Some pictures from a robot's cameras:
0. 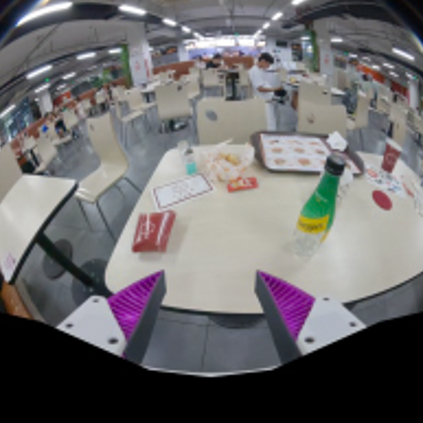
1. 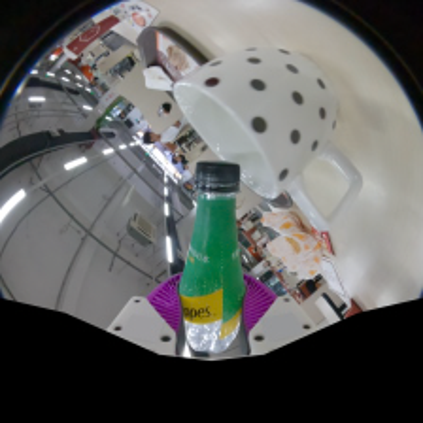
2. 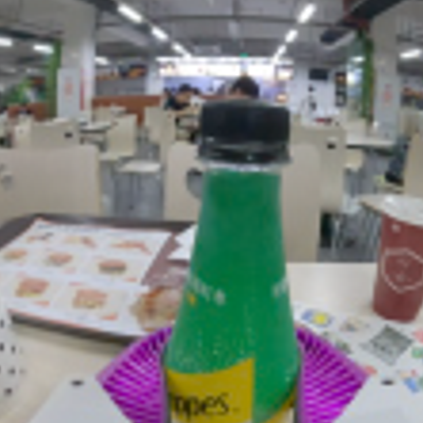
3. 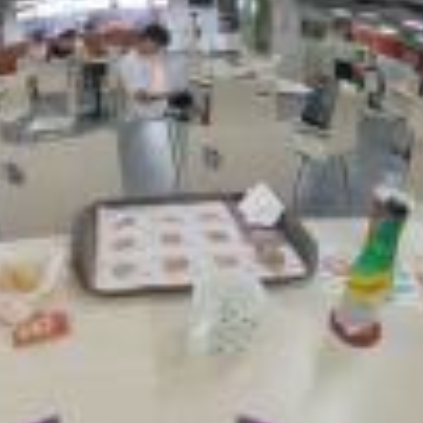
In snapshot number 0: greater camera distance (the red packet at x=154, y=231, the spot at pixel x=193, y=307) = the red packet at x=154, y=231
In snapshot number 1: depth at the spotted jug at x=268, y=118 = 6.9 cm
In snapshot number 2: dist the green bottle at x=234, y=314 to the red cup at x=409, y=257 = 26.4 cm
